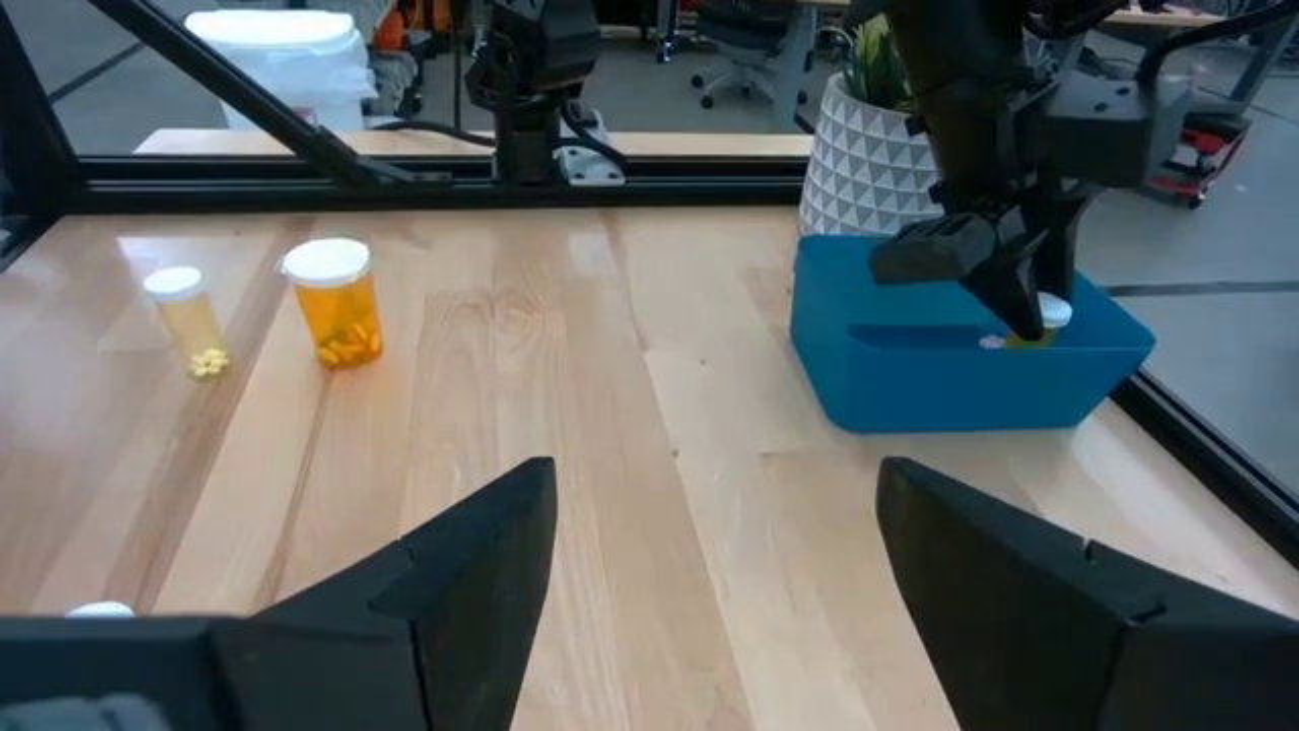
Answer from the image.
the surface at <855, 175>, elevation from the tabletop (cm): 7.5
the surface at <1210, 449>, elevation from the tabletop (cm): 1.7
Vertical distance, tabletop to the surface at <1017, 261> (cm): 10.3
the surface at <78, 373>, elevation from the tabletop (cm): 0.0
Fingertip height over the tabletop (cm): 17.9
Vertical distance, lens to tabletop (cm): 26.1
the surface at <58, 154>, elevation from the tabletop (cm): 4.6
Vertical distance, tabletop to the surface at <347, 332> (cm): 2.4
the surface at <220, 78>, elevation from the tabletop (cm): 10.4
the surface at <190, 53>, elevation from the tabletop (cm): 12.0
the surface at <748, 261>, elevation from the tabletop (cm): 0.0
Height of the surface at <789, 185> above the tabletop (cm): 1.9
